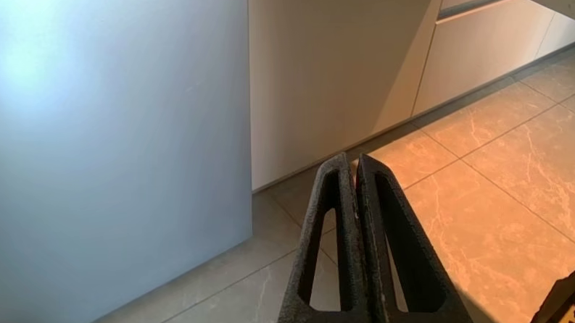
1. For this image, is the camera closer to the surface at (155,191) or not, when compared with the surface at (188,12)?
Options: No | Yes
No
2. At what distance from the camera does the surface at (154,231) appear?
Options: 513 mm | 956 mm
956 mm
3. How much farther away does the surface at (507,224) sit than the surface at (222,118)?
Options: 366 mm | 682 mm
366 mm
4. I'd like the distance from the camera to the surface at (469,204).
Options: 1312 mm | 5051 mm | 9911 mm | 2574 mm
1312 mm
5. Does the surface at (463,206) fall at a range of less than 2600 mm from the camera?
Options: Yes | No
Yes
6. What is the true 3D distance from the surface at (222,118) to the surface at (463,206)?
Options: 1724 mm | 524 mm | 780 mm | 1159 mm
780 mm
